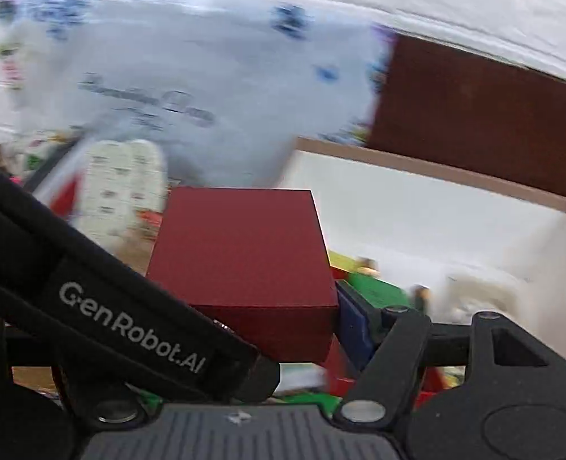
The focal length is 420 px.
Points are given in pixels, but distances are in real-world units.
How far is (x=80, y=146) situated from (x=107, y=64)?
0.101 metres

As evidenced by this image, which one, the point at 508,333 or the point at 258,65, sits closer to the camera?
the point at 508,333

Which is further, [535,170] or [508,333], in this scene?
[535,170]

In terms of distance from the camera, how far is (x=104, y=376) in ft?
0.225

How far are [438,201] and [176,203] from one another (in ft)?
1.018

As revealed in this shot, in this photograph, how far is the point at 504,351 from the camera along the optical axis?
3.16 inches

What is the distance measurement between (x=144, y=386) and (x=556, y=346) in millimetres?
387

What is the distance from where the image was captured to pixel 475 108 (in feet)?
1.114

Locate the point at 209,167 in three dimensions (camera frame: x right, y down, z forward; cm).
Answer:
(-8.2, -6.9, 45.9)

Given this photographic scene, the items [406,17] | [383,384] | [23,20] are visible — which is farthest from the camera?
[23,20]

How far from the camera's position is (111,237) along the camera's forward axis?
0.381 metres

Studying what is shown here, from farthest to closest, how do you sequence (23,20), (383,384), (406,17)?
(23,20) > (406,17) > (383,384)

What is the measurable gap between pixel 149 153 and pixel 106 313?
0.387 metres

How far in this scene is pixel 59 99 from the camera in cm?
46.0

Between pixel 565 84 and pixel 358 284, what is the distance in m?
0.262

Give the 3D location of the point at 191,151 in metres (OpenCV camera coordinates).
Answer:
(-0.102, -0.087, 0.453)

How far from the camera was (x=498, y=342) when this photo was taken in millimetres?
83

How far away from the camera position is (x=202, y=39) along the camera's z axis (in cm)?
36.6

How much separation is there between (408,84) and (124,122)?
0.317 metres

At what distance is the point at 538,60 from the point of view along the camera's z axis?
12.79 inches

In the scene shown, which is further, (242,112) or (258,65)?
(242,112)

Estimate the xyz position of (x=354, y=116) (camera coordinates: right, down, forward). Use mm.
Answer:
(67, -103, 375)

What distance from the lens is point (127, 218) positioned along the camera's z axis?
393 millimetres
